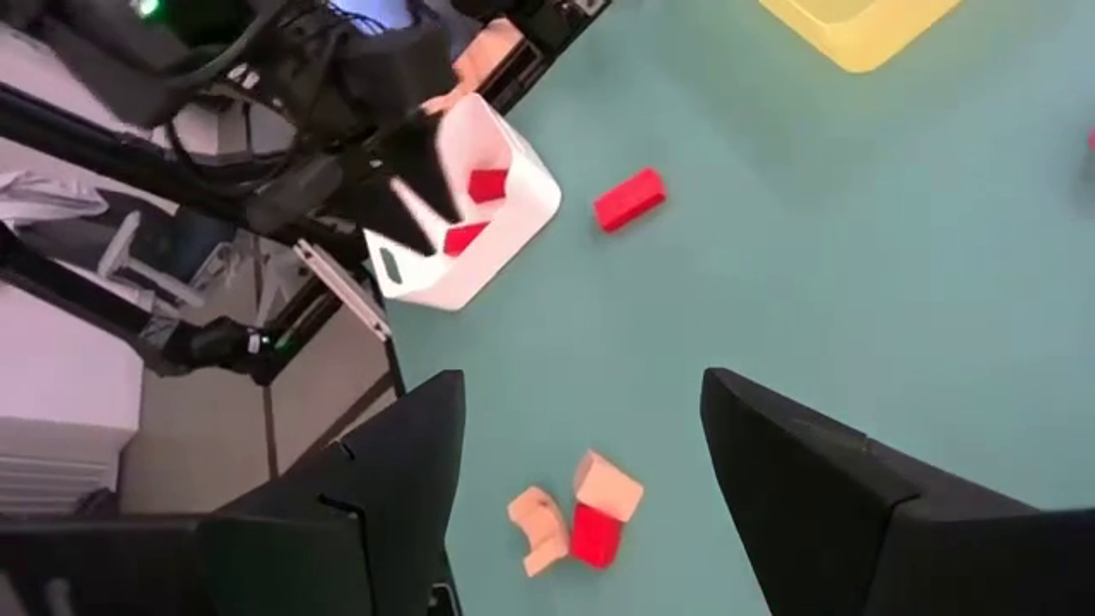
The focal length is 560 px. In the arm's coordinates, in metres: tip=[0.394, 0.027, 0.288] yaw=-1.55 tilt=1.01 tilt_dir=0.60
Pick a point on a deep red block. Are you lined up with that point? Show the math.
Deep red block: at (637, 195)
Going straight down, the gripper lands at: (909, 501)
Error right in the picture ≈ -0.138 m
Error up in the picture ≈ 0.253 m
Picture right, in the arm's axes = (cos(yaw), sin(yaw)) = (cos(-1.55), sin(-1.55)) = (0.021, -1.000)
Picture up, in the arm's axes = (-sin(yaw), cos(yaw)) = (1.000, 0.021)
Move = error right × picture right + error up × picture up = -0.138 × (0.021, -1.000) + 0.253 × (1.000, 0.021) = (0.250, 0.143) m
Goal = tip + move = (0.394, 0.027) + (0.250, 0.143) = (0.644, 0.170) m
Distance to move = √(0.250² + 0.143²) = 0.288 m
Lined up (within 0.02 m)? 0.288 ≥ 0.02, so no
